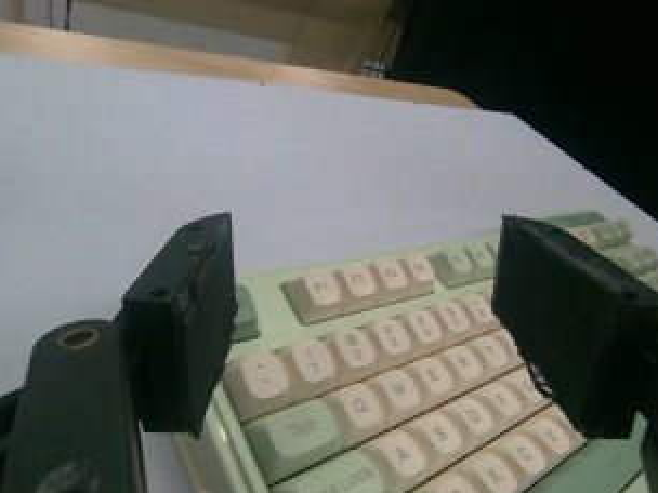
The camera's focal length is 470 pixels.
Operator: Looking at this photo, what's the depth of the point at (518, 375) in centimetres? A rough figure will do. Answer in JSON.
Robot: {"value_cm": 20}
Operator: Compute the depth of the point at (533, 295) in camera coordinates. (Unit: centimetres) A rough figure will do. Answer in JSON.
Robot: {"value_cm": 9}
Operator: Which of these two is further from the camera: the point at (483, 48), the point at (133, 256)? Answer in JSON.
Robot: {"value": "point at (483, 48)"}
